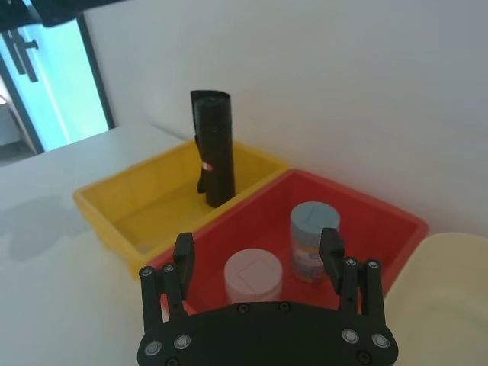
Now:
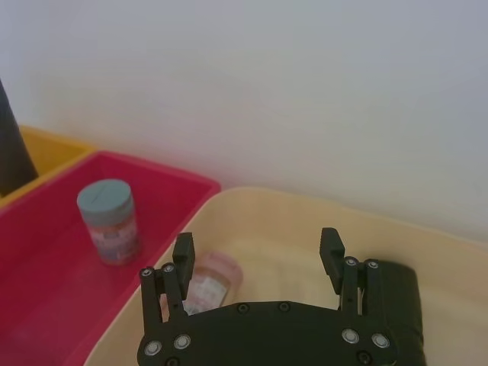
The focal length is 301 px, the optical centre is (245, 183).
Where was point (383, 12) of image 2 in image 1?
out of view
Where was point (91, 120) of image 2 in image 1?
[283, 137]
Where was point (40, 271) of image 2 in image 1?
hidden
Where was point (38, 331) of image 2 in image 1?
hidden
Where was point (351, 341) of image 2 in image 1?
on the gripper
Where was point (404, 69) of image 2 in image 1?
out of view
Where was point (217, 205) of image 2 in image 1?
[427, 248]
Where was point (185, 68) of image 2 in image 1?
[407, 99]
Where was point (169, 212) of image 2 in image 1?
[355, 239]
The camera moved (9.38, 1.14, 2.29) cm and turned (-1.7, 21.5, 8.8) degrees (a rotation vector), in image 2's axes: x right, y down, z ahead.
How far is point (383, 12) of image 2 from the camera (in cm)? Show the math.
In image 1: out of view, so can't triangulate
Depth by eye ~ 22.1 cm
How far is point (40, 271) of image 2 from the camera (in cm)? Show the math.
In image 1: hidden, so can't triangulate
Depth by eye ~ 30.6 cm
